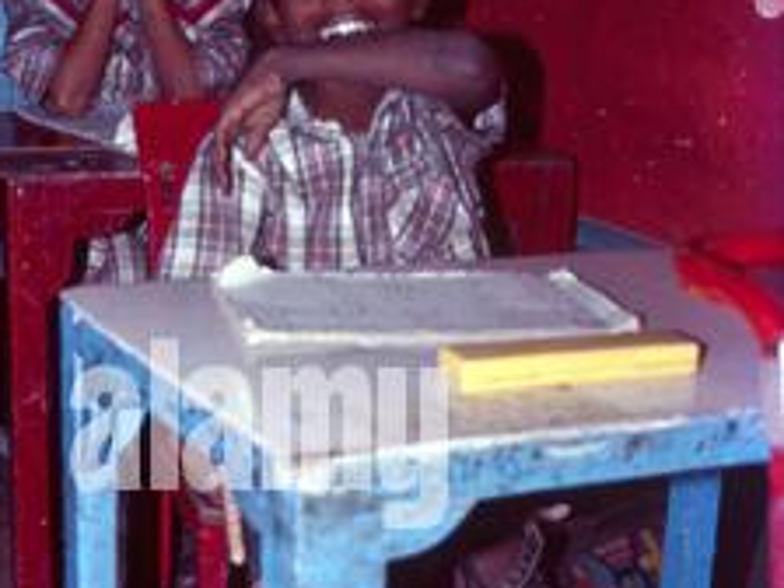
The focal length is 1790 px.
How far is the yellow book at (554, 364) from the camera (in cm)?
164.3
